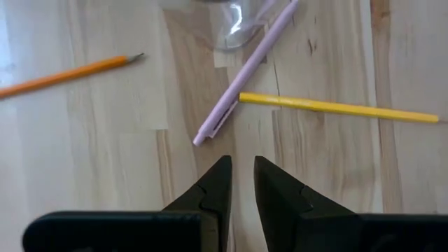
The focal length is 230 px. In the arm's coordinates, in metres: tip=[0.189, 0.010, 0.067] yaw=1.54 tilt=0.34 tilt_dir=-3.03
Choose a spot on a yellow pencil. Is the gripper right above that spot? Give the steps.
Yellow pencil: at (336, 107)
Where the gripper would land: (243, 149)
Error right in the picture ≈ 0.077 m
Error up in the picture ≈ 0.035 m
Picture right, in the arm's axes = (cos(yaw), sin(yaw)) = (cos(1.54), sin(1.54)) = (0.031, 1.000)
Picture up, in the arm's axes = (-sin(yaw), cos(yaw)) = (-1.000, 0.031)
Move = error right * picture right + error up * picture up = 0.077 * (0.031, 1.000) + 0.035 * (-1.000, 0.031) = (-0.033, 0.078) m
Goal = tip + move = (0.189, 0.010) + (-0.033, 0.078) = (0.156, 0.088) m
Distance to move = sqrt((-0.033)^2 + 0.078^2) = 0.085 m
Lined up (within 0.02 m)? 0.085 >= 0.02, so no
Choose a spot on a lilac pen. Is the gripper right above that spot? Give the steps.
Lilac pen: at (241, 78)
Where the gripper would land: (243, 149)
Error right in the picture ≈ -0.001 m
Error up in the picture ≈ 0.060 m
Picture right, in the arm's axes = (cos(yaw), sin(yaw)) = (cos(1.54), sin(1.54)) = (0.031, 1.000)
Picture up, in the arm's axes = (-sin(yaw), cos(yaw)) = (-1.000, 0.031)
Move = error right * picture right + error up * picture up = -0.001 * (0.031, 1.000) + 0.060 * (-1.000, 0.031) = (-0.060, 0.001) m
Goal = tip + move = (0.189, 0.010) + (-0.060, 0.001) = (0.129, 0.011) m
Distance to move = sqrt((-0.060)^2 + 0.001^2) = 0.060 m
Lined up (within 0.02 m)? 0.060 >= 0.02, so no
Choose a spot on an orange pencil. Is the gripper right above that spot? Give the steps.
Orange pencil: at (66, 75)
Where the gripper would land: (243, 149)
Error right in the picture ≈ -0.153 m
Error up in the picture ≈ 0.065 m
Picture right, in the arm's axes = (cos(yaw), sin(yaw)) = (cos(1.54), sin(1.54)) = (0.031, 1.000)
Picture up, in the arm's axes = (-sin(yaw), cos(yaw)) = (-1.000, 0.031)
Move = error right * picture right + error up * picture up = -0.153 * (0.031, 1.000) + 0.065 * (-1.000, 0.031) = (-0.070, -0.151) m
Goal = tip + move = (0.189, 0.010) + (-0.070, -0.151) = (0.119, -0.141) m
Distance to move = sqrt((-0.070)^2 + (-0.151)^2) = 0.166 m
Lined up (within 0.02 m)? 0.166 >= 0.02, so no
